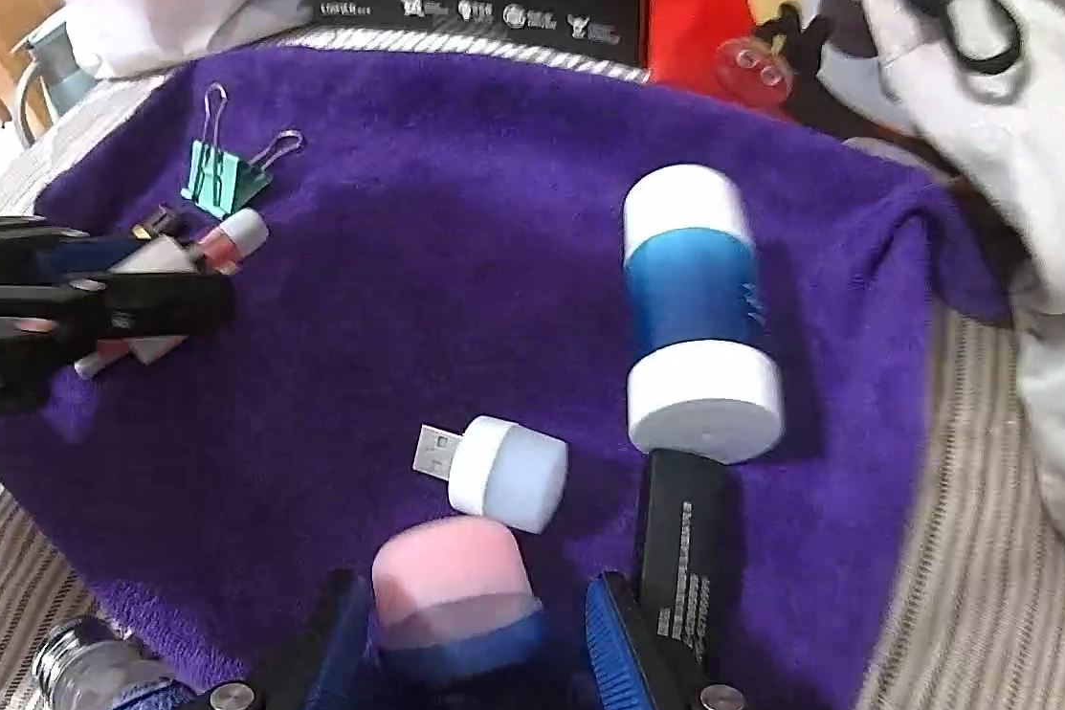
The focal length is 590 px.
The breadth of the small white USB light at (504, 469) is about 2.2 centimetres.
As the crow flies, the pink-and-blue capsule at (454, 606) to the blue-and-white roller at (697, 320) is 8.1 centimetres.
